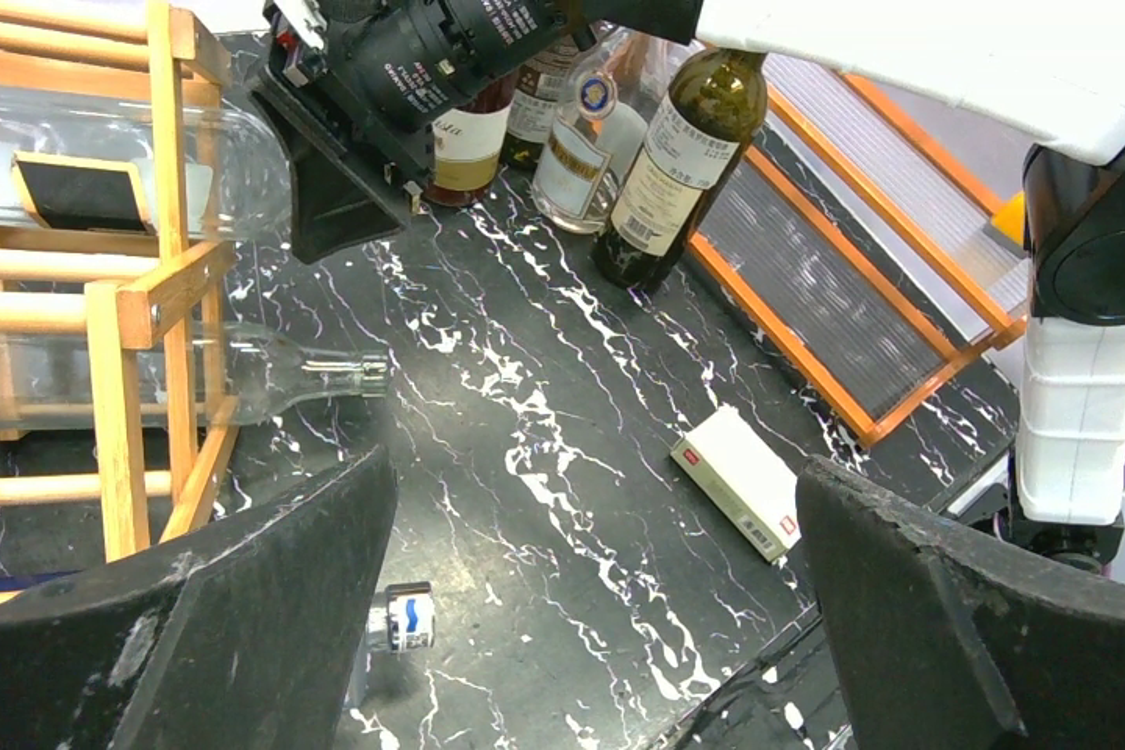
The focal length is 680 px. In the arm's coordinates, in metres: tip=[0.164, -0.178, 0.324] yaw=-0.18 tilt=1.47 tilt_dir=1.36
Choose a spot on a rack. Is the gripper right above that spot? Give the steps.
Rack: pixel (27, 47)
Where the gripper would land: (419, 687)
Gap right in the picture: about -0.254 m
Gap up in the picture: about 0.259 m
Picture right, in the arm's axes = (cos(yaw), sin(yaw)) = (cos(-0.18), sin(-0.18)) = (0.984, -0.179)
Picture up, in the arm's axes = (-sin(yaw), cos(yaw)) = (0.179, 0.984)
Move = gap right * picture right + gap up * picture up = -0.254 * (0.984, -0.179) + 0.259 * (0.179, 0.984) = (-0.204, 0.300) m
New position = tip + move = (0.164, -0.178) + (-0.204, 0.300) = (-0.040, 0.122) m
Distance to move = sqrt((-0.204)^2 + 0.300^2) = 0.363 m
Lined up (within 0.02 m)? 0.363 >= 0.02, so no
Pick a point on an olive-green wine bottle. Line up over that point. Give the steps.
Olive-green wine bottle: pixel (708, 121)
Where the gripper would land: (419, 687)
Gap right in the picture: about 0.126 m
Gap up in the picture: about 0.348 m
Picture right, in the arm's axes = (cos(yaw), sin(yaw)) = (cos(-0.18), sin(-0.18)) = (0.984, -0.179)
Picture up, in the arm's axes = (-sin(yaw), cos(yaw)) = (0.179, 0.984)
Move = gap right * picture right + gap up * picture up = 0.126 * (0.984, -0.179) + 0.348 * (0.179, 0.984) = (0.186, 0.320) m
New position = tip + move = (0.164, -0.178) + (0.186, 0.320) = (0.350, 0.142) m
Distance to move = sqrt(0.186^2 + 0.320^2) = 0.370 m
Lined up before moving (within 0.02 m)? 0.370 >= 0.02, so no
